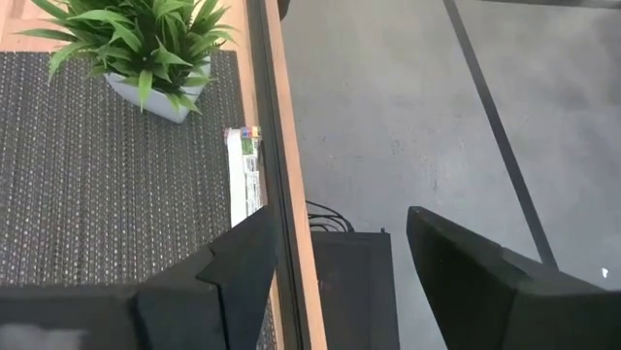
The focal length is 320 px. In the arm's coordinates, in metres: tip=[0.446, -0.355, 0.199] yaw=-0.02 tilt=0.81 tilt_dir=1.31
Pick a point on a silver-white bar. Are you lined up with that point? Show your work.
Silver-white bar: pixel (245, 175)
Going straight down, the gripper lands at: (268, 283)
Offset right in the image ≈ -0.030 m
Offset up in the image ≈ 0.095 m
Image right, in the arm's axes = (cos(yaw), sin(yaw)) = (cos(-0.02), sin(-0.02)) = (1.000, -0.020)
Image up, in the arm's axes = (-sin(yaw), cos(yaw)) = (0.020, 1.000)
Move = offset right * image right + offset up * image up = -0.030 * (1.000, -0.020) + 0.095 * (0.020, 1.000) = (-0.028, 0.096) m
Goal = tip + move = (0.446, -0.355) + (-0.028, 0.096) = (0.418, -0.259) m
Length of the move = sqrt((-0.028)^2 + 0.096^2) = 0.100 m
Lined up (within 0.02 m)? 0.100 >= 0.02, so no
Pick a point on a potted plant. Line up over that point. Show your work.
Potted plant: pixel (136, 49)
Going straight down, the gripper lands at: (268, 283)
Offset right in the image ≈ -0.116 m
Offset up in the image ≈ 0.142 m
Image right, in the arm's axes = (cos(yaw), sin(yaw)) = (cos(-0.02), sin(-0.02)) = (1.000, -0.020)
Image up, in the arm's axes = (-sin(yaw), cos(yaw)) = (0.020, 1.000)
Move = offset right * image right + offset up * image up = -0.116 * (1.000, -0.020) + 0.142 * (0.020, 1.000) = (-0.113, 0.144) m
Goal = tip + move = (0.446, -0.355) + (-0.113, 0.144) = (0.333, -0.211) m
Length of the move = sqrt((-0.113)^2 + 0.144^2) = 0.183 m
Lined up before the move (within 0.02 m)? 0.183 >= 0.02, so no
